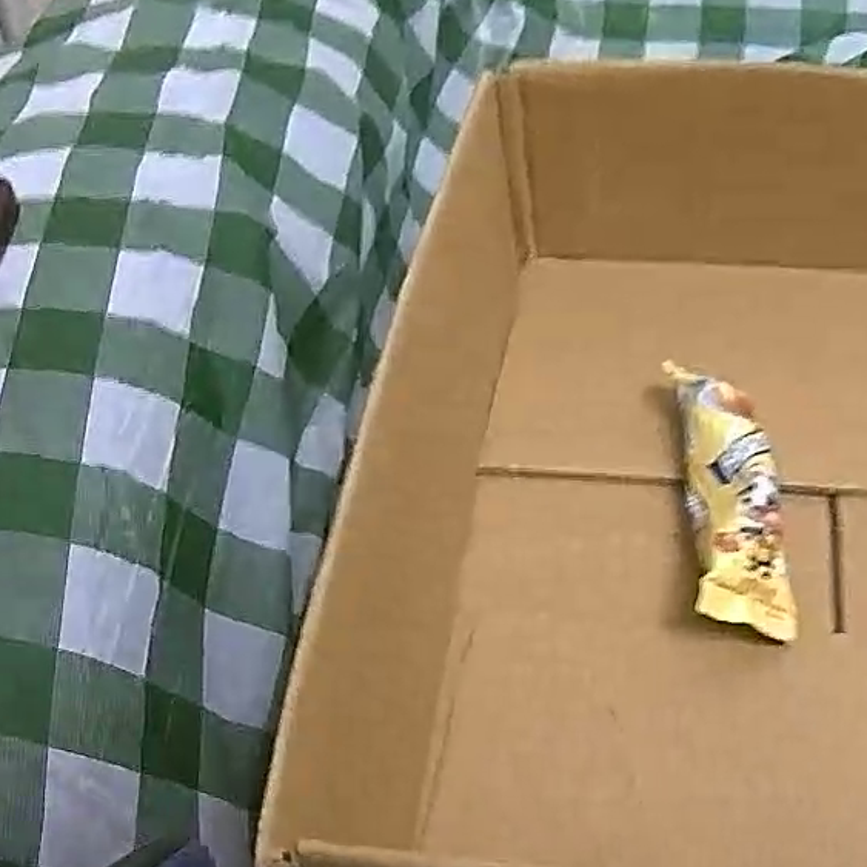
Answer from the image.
Query: In the photo, compared with the hump at column 127, row 336, is the yellow snack bar at column 732, row 508 down or up?
Result: down
Query: To bring the hump at column 127, row 336 to the yellow snack bar at column 732, row 508, is the motion to the right or to the left in the image?
Result: right
Query: In terms of width, is the yellow snack bar at column 732, row 508 larger than 1.9 inches?
Result: no
